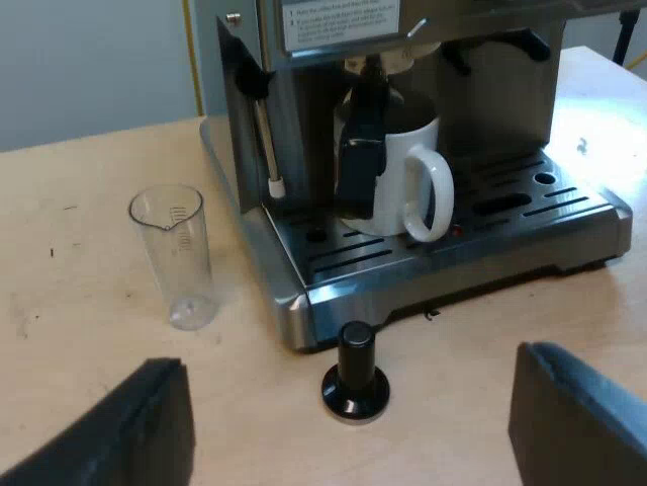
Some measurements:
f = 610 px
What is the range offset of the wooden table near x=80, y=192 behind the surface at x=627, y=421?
557 mm
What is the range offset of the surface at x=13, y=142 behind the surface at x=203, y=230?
676 mm
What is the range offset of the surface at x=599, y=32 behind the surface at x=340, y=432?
1125 mm
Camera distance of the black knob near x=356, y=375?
413 mm
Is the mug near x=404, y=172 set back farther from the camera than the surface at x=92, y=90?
Nope
